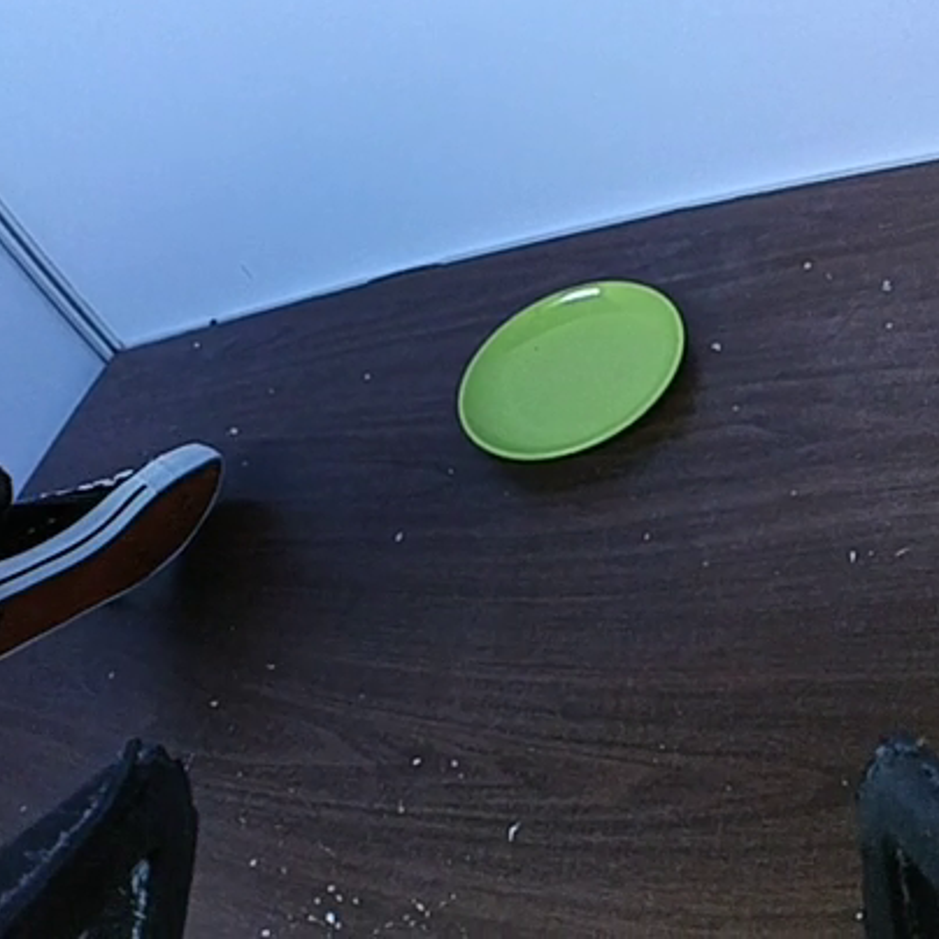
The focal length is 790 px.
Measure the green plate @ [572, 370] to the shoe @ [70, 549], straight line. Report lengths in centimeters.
Best guess: 34.2 centimeters.
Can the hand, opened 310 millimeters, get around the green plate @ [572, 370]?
yes
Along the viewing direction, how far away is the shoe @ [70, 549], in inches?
17.2 inches, roughly.
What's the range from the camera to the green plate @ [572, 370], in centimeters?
Depth: 50.1 centimeters.
